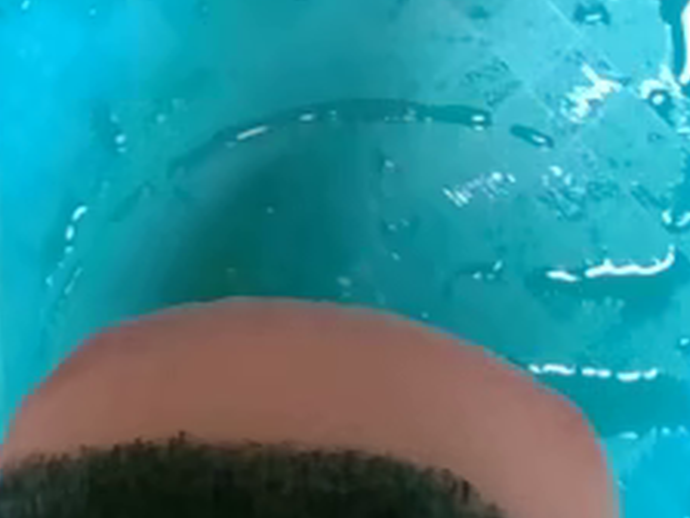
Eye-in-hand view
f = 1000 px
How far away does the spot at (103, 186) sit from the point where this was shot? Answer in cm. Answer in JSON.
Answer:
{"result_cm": 19.2}
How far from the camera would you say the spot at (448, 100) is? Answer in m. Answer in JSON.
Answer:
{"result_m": 0.187}
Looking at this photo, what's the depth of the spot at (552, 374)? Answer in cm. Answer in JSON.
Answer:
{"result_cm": 19.1}
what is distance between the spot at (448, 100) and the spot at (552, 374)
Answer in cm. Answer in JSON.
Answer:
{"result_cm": 5.5}
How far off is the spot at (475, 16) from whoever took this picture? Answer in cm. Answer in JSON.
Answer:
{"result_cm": 18.5}
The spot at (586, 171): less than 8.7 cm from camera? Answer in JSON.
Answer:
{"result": false}
